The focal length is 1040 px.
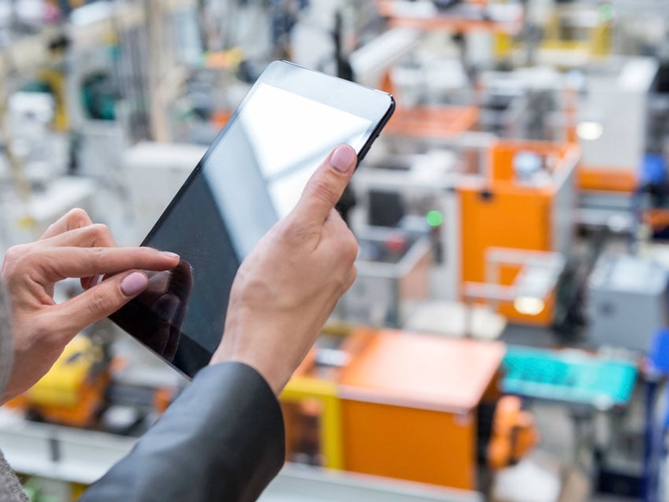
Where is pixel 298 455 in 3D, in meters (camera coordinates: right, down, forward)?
(-0.20, 1.14, 5.81)

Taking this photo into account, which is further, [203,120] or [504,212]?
[203,120]

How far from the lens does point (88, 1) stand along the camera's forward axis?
13404 millimetres

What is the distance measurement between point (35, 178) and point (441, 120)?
4.14m

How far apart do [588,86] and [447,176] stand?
269cm

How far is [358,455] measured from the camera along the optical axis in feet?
18.4

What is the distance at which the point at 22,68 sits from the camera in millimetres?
10237

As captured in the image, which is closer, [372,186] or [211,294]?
[211,294]

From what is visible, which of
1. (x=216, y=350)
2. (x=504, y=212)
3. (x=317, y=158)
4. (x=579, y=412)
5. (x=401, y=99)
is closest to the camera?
(x=216, y=350)

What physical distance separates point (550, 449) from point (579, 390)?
1.36 meters

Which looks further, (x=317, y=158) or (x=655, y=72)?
(x=655, y=72)

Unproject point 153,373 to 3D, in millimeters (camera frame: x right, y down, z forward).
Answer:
(-1212, 821, 7002)

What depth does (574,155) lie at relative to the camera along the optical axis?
32.2ft

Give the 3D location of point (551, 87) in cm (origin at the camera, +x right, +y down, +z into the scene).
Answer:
(242, -182, 1157)

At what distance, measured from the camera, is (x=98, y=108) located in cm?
1430

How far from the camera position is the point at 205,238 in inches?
44.9

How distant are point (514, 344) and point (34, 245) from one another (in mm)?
7962

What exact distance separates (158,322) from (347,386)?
4.40 m

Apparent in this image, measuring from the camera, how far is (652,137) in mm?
12051

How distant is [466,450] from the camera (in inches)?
210

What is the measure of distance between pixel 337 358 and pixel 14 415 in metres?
2.26

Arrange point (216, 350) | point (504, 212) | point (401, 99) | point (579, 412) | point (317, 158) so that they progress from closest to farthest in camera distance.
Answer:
point (216, 350) → point (317, 158) → point (579, 412) → point (504, 212) → point (401, 99)

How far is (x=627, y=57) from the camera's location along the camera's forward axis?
13952mm
